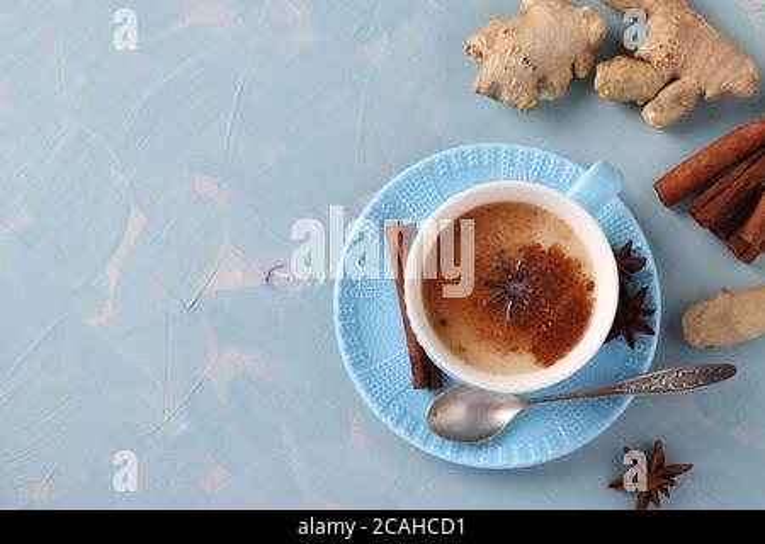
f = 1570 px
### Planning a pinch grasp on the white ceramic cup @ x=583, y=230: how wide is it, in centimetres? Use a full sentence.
A grasp on the white ceramic cup @ x=583, y=230 requires a jaw opening of about 9.2 cm.

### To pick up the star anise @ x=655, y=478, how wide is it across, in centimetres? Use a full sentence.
From the image, the width of the star anise @ x=655, y=478 is estimated at 2.9 cm.

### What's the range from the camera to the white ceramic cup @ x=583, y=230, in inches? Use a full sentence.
The estimated depth of the white ceramic cup @ x=583, y=230 from the camera is 27.1 in.

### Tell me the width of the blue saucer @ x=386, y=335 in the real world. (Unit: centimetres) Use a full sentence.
The blue saucer @ x=386, y=335 is roughly 15.0 cm across.

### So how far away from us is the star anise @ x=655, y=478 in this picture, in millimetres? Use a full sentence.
The depth of the star anise @ x=655, y=478 is 737 mm.

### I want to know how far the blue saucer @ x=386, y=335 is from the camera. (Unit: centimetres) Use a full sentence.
The distance from the camera to the blue saucer @ x=386, y=335 is 72.6 cm.

